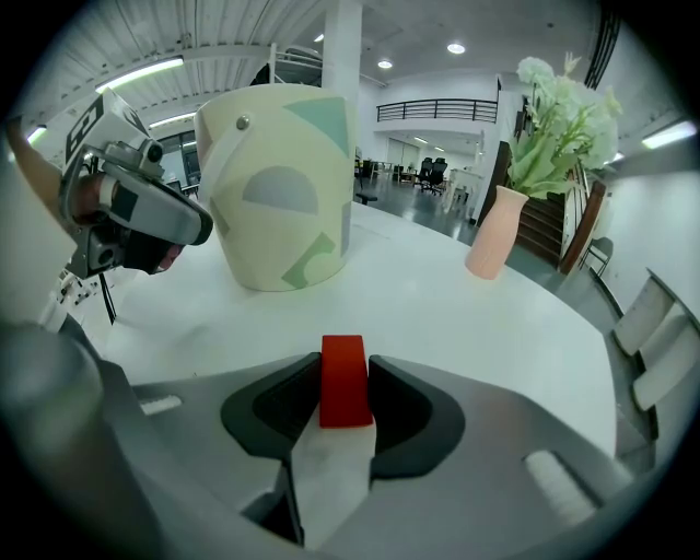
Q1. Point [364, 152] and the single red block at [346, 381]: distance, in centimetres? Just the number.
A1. 614.7

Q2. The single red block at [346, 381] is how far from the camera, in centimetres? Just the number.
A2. 9.4

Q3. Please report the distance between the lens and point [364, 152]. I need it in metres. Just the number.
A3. 4.668

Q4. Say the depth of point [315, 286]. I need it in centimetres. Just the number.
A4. 18.4

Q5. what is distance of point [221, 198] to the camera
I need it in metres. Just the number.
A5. 0.114

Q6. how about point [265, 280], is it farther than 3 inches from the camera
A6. Yes.

